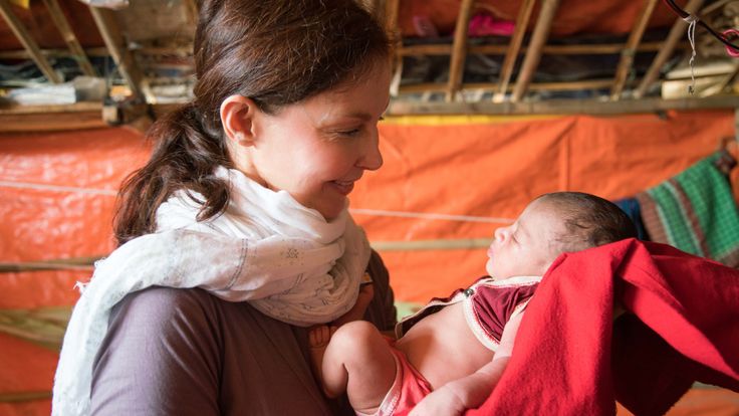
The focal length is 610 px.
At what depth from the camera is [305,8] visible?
89 cm

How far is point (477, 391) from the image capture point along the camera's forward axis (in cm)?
78

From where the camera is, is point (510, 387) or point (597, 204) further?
point (597, 204)

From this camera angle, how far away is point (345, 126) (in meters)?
0.88

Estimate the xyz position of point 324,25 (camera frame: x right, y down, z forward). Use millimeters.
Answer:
(-66, -267, 889)

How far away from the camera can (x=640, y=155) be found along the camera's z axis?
2633 millimetres

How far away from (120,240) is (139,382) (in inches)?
11.8

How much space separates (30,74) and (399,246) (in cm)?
178

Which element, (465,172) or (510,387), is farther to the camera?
(465,172)

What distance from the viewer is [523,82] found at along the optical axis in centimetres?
276

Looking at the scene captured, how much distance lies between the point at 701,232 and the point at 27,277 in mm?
2696

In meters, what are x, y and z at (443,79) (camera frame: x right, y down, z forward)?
(0.35, -0.61, 2.90)

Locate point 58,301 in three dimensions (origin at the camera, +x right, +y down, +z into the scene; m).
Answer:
(-1.23, 0.37, 2.40)

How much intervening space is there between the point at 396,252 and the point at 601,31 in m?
1.37

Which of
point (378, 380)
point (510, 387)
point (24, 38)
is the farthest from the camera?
point (24, 38)

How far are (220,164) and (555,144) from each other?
6.56 feet

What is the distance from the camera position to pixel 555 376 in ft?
2.42

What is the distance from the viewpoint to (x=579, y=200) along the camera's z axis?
3.22 feet

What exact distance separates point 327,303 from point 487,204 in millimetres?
1750

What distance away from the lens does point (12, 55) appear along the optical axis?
8.42 ft

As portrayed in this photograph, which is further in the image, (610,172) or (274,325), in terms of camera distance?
(610,172)

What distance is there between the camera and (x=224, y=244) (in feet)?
2.76

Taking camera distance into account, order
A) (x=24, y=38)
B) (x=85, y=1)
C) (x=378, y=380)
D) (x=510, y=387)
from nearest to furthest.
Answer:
(x=510, y=387) → (x=378, y=380) → (x=85, y=1) → (x=24, y=38)
